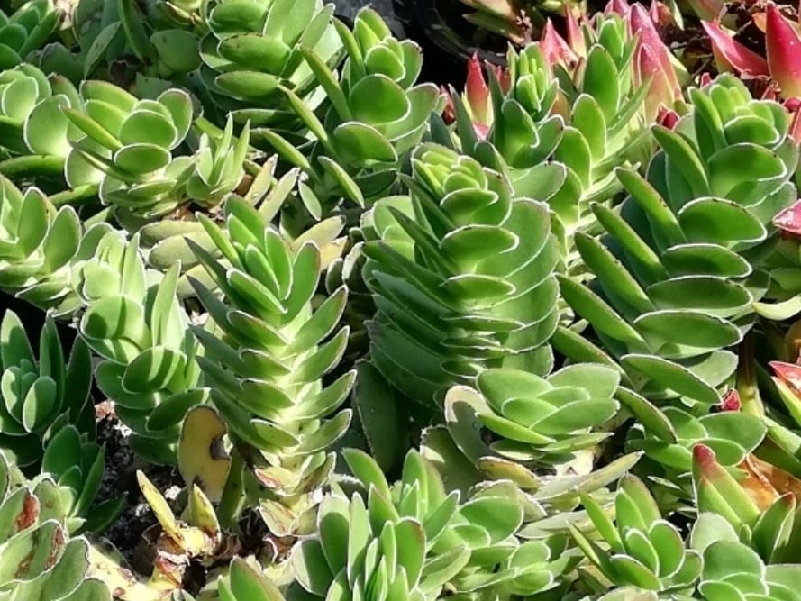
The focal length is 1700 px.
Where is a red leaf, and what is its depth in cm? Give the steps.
Position in the image: (477, 91)
Edge pixels: (472, 54), (481, 123)
Size in pixels = √((481 − 472)² + (123 − 54)²) = 70 px
Real size ≈ 2.7 cm
Depth = focal length × real size ÷ size in pixels = 1700 × 2.7 ÷ 70 = 65.6 cm
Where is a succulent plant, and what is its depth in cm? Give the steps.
Position in the image: (275, 360)
Edge pixels: (242, 201), (300, 529)
Size in pixels = √((300 − 242)² + (529 − 201)²) = 333 px
Real size ≈ 10.3 cm
Depth = focal length × real size ÷ size in pixels = 1700 × 10.3 ÷ 333 = 52.6 cm
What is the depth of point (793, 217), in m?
0.545
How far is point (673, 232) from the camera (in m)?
0.539
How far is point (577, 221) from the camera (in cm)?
59.6
